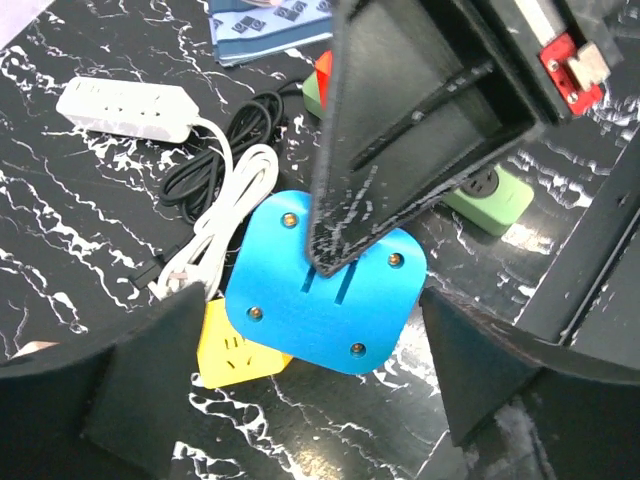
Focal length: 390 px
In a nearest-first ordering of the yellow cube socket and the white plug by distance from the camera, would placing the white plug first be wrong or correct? wrong
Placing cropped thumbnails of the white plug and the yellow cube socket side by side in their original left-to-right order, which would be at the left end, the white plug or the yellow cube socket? the white plug
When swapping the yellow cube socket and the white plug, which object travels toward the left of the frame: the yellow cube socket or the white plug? the yellow cube socket
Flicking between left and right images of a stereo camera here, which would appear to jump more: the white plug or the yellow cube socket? the yellow cube socket
